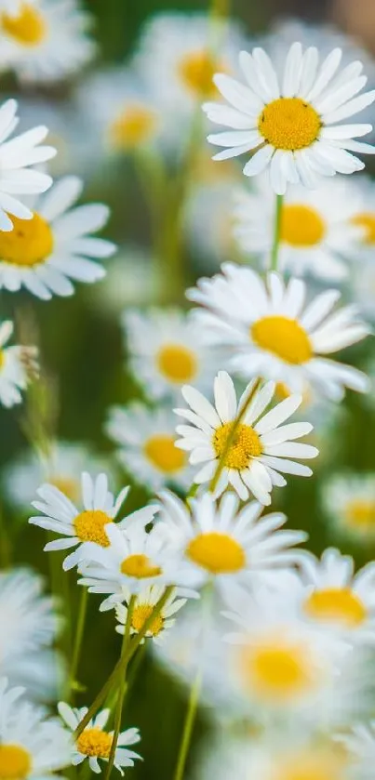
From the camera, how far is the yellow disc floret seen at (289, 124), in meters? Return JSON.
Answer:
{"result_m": 0.468}
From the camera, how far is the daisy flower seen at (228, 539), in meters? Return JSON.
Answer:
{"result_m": 0.417}
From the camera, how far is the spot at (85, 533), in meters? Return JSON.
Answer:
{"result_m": 0.418}
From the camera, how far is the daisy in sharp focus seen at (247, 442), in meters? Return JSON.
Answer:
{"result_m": 0.435}
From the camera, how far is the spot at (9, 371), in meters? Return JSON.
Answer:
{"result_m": 0.518}
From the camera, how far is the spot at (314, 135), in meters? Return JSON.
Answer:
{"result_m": 0.466}
